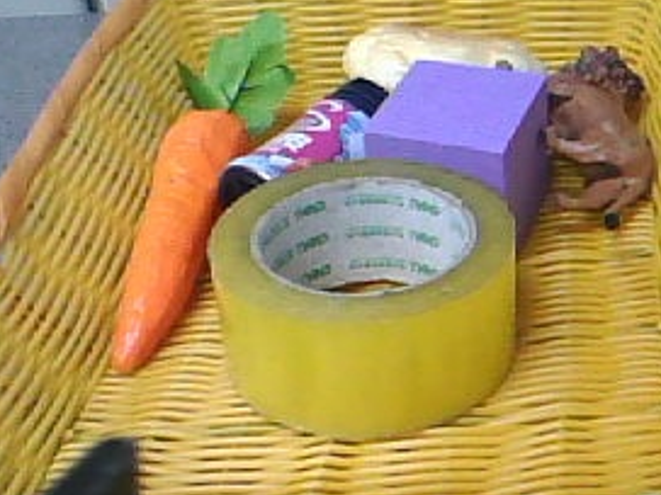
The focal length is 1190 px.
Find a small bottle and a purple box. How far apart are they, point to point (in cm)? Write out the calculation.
Small bottle: at (295, 149), depth: about 50.2 cm
Purple box: at (458, 137), depth: about 47.2 cm
Gap across the image: about 6.7 cm
Depth gap = 50.2 - 47.2 = 3.0 cm
Total distance = sqrt(gap across the image^2 + depth gap^2) = sqrt(6.7^2 + 3.0^2) = 7.3 cm
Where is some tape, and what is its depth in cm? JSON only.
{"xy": [368, 302], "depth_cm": 39.6}
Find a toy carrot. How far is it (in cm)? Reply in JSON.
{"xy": [173, 229], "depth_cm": 49.2}
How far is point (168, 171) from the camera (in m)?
0.517
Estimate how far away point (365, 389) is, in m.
0.398
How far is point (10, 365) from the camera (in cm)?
41.9
